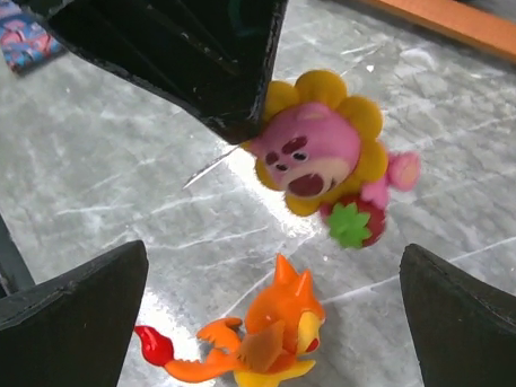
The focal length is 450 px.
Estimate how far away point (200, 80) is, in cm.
13.5
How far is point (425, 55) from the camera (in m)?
0.301
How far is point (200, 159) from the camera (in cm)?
28.8
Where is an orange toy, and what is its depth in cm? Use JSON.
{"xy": [261, 346], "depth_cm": 18.5}
